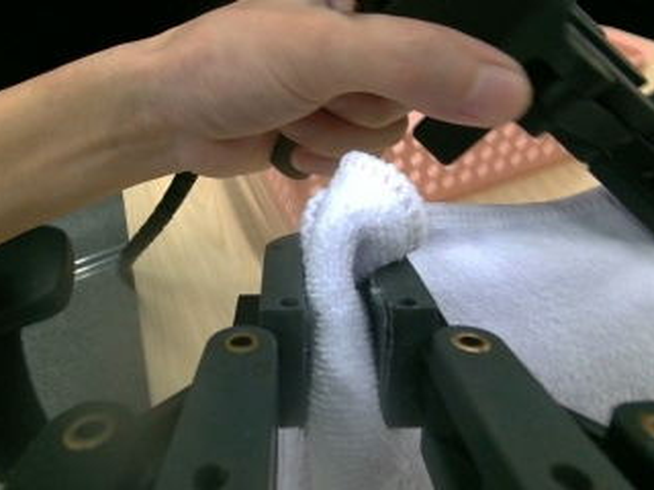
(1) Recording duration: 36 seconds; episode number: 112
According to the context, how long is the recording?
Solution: 36 seconds
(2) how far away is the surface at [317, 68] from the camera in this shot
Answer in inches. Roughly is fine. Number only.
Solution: 5
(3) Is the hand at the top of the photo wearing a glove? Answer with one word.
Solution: No
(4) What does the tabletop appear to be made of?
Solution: Light-coloured wood
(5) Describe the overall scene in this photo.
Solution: Black gripper jaws are pinching a folded edge of a white towel over a light wooden table. A person's hand reaches in from the left near the top, and a pink perforated basket sits behind the towel. A grey floor and part of a dark chair are visible at the left.
